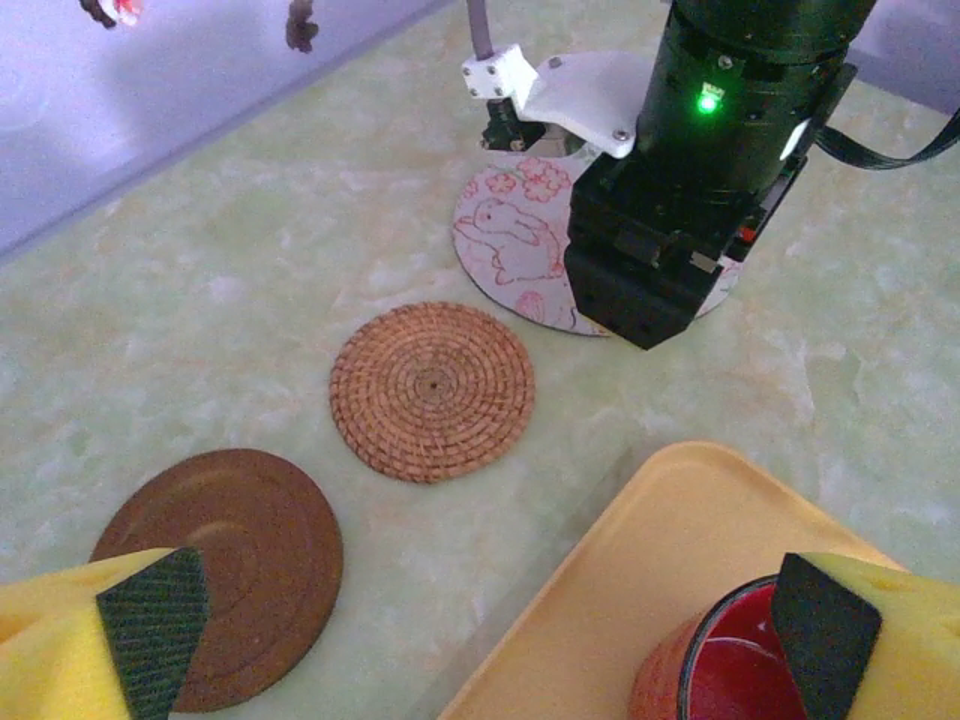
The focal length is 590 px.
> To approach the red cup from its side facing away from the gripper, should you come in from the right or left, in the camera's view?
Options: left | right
right
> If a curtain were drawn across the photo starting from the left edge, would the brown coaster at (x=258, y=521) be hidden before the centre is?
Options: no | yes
yes
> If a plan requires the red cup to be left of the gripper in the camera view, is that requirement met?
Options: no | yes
no
